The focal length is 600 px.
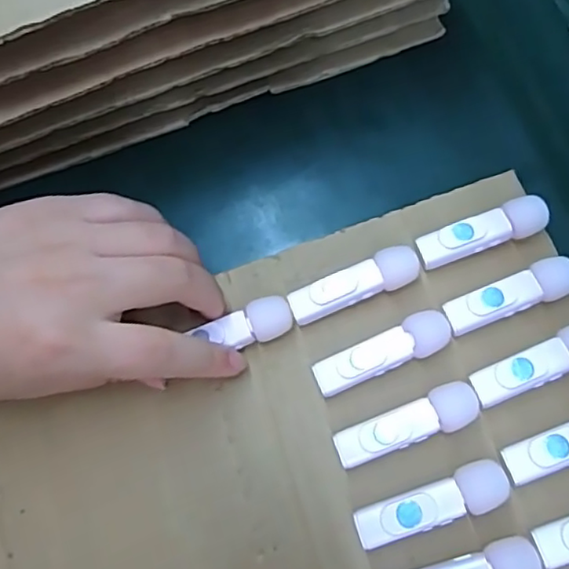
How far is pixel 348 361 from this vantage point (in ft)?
0.897

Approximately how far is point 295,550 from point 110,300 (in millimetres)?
131

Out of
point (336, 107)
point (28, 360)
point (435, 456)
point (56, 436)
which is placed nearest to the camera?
point (28, 360)

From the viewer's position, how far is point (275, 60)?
1.021 ft

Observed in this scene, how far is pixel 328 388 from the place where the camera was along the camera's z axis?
274 millimetres

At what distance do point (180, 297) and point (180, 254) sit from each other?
0.018 meters

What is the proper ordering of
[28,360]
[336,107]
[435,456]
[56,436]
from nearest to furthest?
[28,360] < [435,456] < [56,436] < [336,107]

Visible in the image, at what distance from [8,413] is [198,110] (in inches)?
7.12

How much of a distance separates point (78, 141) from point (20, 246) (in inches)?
3.83

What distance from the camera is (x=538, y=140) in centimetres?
30.7

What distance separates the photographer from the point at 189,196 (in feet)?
1.087

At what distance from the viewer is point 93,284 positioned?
0.243m

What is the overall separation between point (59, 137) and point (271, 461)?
19.3cm

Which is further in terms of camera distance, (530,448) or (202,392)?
(202,392)

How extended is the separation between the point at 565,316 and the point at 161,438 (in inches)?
7.73

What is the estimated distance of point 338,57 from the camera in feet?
1.085

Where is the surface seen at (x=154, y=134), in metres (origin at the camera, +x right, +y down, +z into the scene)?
(-0.072, -0.084, 0.339)

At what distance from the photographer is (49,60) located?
26.6 cm

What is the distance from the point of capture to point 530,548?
0.798 ft

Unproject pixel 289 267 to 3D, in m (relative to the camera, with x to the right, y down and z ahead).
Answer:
(0.003, -0.009, 0.307)

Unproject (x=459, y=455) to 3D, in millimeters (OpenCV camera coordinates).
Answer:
(78, 75, 266)

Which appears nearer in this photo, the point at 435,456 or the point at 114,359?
the point at 114,359
